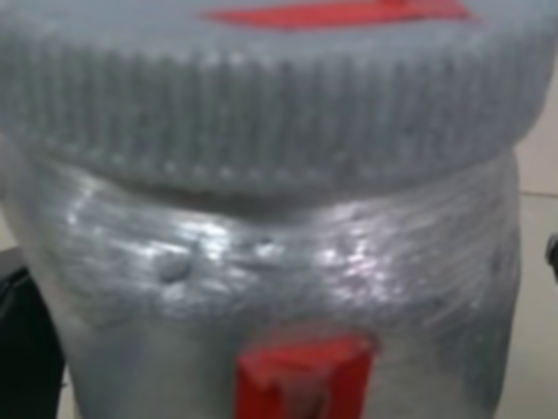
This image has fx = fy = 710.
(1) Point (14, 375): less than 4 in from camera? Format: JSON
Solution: {"answer": true}
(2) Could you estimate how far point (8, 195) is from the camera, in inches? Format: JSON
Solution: {"answer_in": 2.4}
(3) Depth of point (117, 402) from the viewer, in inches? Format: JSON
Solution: {"answer_in": 2.4}
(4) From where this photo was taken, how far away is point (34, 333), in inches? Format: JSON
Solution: {"answer_in": 3.0}
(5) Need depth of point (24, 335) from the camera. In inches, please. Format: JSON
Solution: {"answer_in": 2.9}
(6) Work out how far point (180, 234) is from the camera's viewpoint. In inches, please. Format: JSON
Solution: {"answer_in": 2.2}
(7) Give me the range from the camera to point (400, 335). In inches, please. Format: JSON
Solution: {"answer_in": 2.4}
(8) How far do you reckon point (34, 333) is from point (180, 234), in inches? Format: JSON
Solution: {"answer_in": 1.2}
